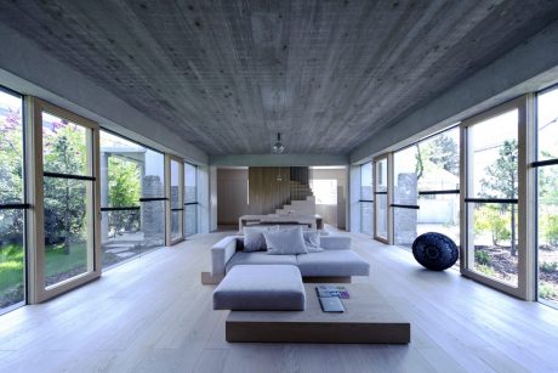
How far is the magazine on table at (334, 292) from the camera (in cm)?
264.5
